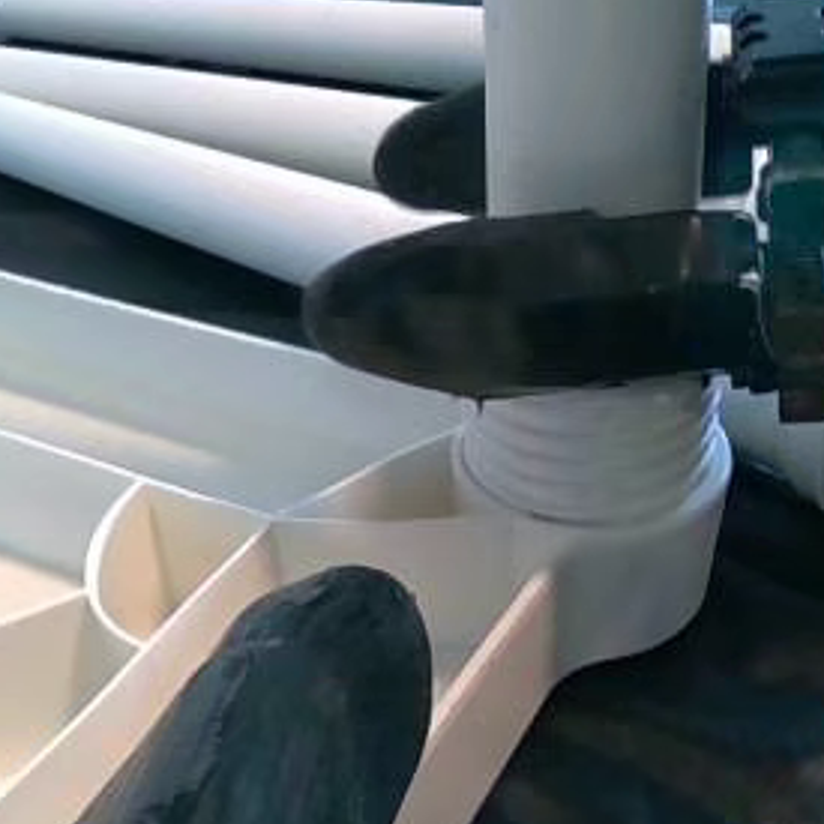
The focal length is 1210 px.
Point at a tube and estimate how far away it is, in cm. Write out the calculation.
Location: (283, 223)
Endpoints: (160, 231), (184, 144)
Size in the image = sqrt((184 - 160)**2 + (231 - 144)**2) = 90 px
Real size ~ 2.6 cm
Distance from the camera = focal length * real size / size in the image = 1210 * 2.6 / 90 = 35.0 cm
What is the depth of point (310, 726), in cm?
7.7
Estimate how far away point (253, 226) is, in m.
0.33
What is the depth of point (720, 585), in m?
0.25
